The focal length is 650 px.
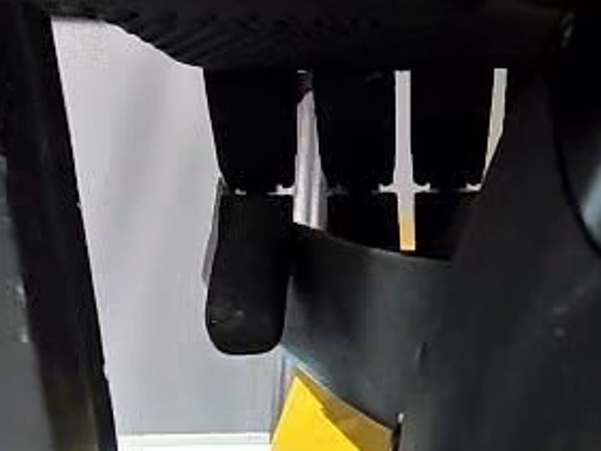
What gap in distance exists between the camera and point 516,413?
6.4 cm

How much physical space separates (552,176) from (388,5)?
0.075 ft

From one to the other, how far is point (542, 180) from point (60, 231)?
9.8cm

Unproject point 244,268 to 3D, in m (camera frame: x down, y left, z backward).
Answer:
(0.008, 0.011, -0.134)

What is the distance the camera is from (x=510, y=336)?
0.06 meters

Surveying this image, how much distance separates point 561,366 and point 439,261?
0.03m

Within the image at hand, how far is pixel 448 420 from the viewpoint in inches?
2.80

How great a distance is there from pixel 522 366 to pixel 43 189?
0.09 metres

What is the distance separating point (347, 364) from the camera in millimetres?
105

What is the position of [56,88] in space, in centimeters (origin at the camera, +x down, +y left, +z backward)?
(-2.5, 4.3, -12.5)

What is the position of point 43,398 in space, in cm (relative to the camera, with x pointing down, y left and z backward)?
(3.2, 4.7, -13.4)

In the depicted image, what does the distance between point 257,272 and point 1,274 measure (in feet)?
0.14

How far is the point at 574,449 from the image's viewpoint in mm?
62

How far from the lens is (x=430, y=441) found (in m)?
0.07

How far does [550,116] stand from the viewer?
0.187 feet

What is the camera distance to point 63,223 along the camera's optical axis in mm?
130

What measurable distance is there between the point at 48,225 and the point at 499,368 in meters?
0.09

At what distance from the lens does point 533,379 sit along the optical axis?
62 millimetres
